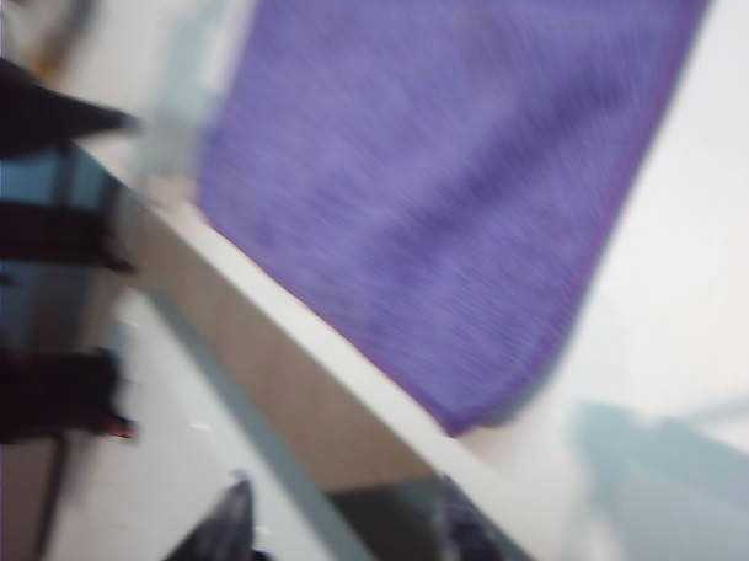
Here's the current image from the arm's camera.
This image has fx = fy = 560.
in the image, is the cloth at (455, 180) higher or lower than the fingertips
Higher.
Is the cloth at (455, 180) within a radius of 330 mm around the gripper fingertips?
Yes.
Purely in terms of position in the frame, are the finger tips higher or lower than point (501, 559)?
Higher.
